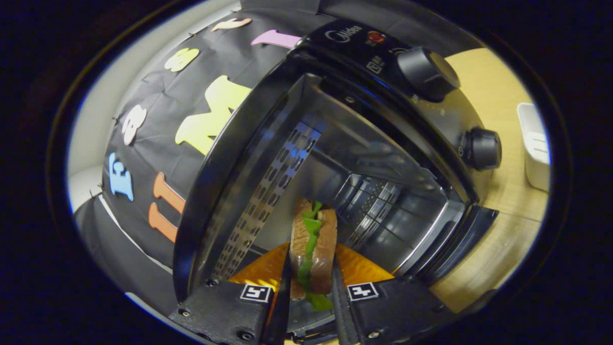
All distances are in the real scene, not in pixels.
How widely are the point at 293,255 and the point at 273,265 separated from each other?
19mm

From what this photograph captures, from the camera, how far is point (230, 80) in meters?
0.468

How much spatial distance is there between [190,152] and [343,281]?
62.1 centimetres

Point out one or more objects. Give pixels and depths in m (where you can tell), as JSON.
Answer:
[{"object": "brown-bread lettuce sandwich", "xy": [312, 246], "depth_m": 0.104}, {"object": "black electric oven", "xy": [365, 145]}]

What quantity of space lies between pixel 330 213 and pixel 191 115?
0.639m

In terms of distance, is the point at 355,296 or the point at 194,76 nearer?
the point at 355,296

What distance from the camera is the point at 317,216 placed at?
11.9 cm

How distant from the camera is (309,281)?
90 millimetres

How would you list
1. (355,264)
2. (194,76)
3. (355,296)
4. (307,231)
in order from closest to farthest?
(355,296), (355,264), (307,231), (194,76)

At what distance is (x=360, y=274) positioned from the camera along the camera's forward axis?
0.074 metres

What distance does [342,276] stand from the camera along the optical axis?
0.244ft

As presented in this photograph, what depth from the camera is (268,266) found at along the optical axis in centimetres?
8.7

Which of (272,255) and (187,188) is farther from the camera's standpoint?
(187,188)

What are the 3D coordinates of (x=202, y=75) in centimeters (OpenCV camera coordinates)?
(-43.5, -47.4, 45.7)

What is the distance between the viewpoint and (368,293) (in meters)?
0.050

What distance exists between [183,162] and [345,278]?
0.636m

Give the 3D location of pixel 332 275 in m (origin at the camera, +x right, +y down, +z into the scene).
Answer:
(0.017, 0.077, 0.086)

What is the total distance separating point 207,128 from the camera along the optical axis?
1.563 feet
